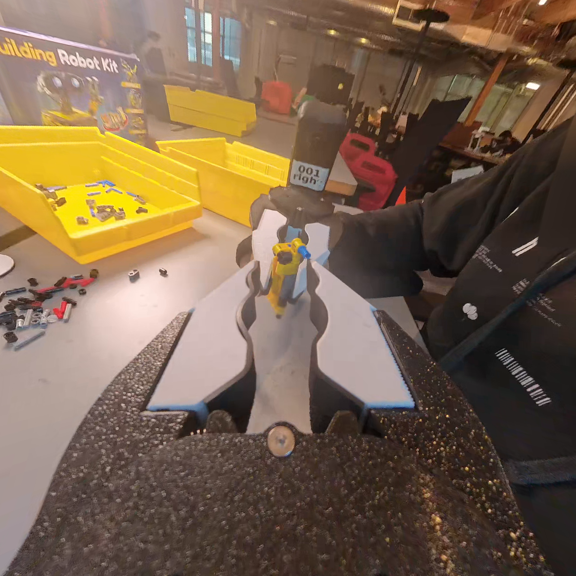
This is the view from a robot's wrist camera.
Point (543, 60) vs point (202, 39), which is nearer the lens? point (202, 39)
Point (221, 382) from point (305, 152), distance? roughly 9.4 in
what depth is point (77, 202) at roughly 17.5 in
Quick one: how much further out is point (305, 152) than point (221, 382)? roughly 6.8 in
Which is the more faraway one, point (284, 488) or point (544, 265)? point (544, 265)
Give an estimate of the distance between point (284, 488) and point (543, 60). roughly 296.0 in
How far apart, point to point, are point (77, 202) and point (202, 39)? roughly 51.2 in
